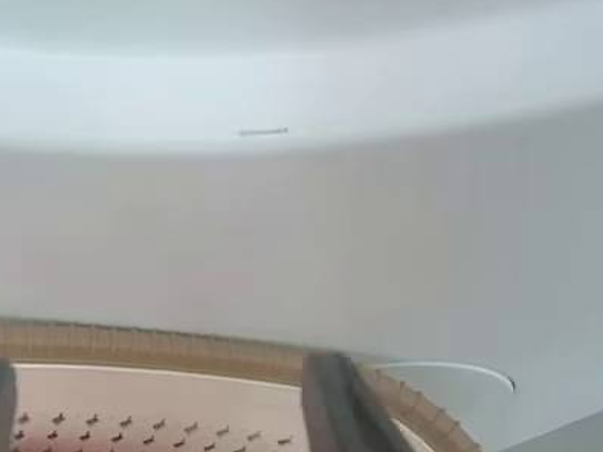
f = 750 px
Query: Need the farther of point (55, 442) and point (554, 153) from the camera.
Result: Farther: point (55, 442)
Query: How far apart are point (554, 153) and point (55, 442) in real space, point to point (metres)?
Result: I'd say 0.200 meters.
Query: depth from camera for point (35, 58)
I need it in metres.
Result: About 0.155 meters.
Query: what depth is point (348, 119) at
I need it in metres.
Result: Looks like 0.169 meters.
Query: Distance from camera to point (518, 96): does it exceed 0.2 meters?
Result: Nope.
Query: For this image, determine the depth of point (316, 161). I need it in metres.
Result: It's 0.175 meters away.
